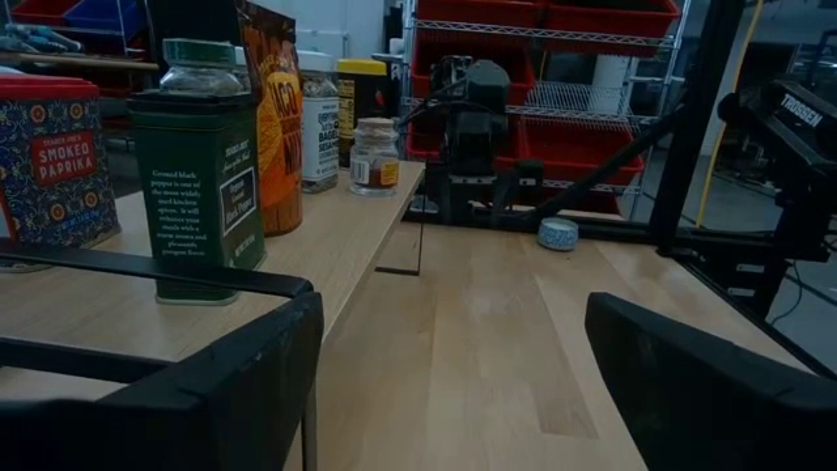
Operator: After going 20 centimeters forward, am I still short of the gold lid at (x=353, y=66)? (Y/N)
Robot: Y
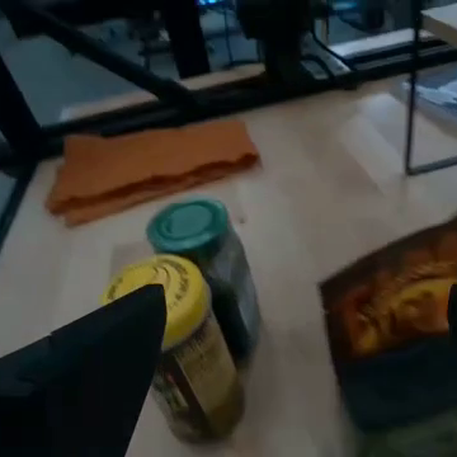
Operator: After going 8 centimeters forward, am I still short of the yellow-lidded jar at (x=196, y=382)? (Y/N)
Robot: N
